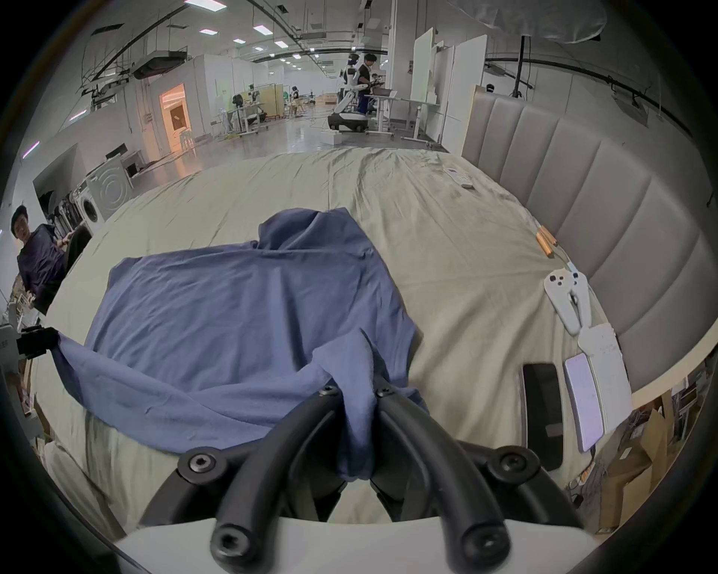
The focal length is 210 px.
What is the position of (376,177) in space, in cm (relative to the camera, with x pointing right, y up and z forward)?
(4.9, 31.9, 56.4)

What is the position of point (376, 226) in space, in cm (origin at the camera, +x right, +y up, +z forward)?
(3.2, 12.0, 40.5)

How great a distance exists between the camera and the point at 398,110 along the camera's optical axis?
371.2 cm

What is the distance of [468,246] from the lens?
37.8 cm

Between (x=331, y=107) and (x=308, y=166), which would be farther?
(x=331, y=107)

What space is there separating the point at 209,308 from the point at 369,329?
0.244m

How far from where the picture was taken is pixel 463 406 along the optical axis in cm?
20.0

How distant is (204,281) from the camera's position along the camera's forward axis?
0.998 feet

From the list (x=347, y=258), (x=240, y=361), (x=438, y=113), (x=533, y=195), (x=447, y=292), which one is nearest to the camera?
(x=240, y=361)

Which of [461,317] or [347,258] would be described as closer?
[461,317]

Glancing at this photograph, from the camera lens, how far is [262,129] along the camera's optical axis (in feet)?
13.152

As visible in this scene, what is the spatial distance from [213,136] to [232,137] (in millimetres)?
1304

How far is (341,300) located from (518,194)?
2.251ft

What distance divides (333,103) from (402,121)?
104.51 inches

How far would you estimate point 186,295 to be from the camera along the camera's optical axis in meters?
0.282

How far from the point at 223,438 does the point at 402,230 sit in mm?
426

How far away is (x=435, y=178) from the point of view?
0.587m

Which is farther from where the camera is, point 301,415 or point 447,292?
point 447,292

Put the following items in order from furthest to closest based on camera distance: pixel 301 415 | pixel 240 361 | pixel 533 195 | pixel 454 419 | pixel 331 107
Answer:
pixel 331 107, pixel 533 195, pixel 240 361, pixel 454 419, pixel 301 415

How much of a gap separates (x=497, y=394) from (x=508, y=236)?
1.229 feet

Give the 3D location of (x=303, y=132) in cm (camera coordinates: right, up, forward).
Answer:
(-111.0, 309.3, 341.7)

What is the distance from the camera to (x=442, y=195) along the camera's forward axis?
0.511 meters

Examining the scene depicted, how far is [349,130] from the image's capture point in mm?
3079
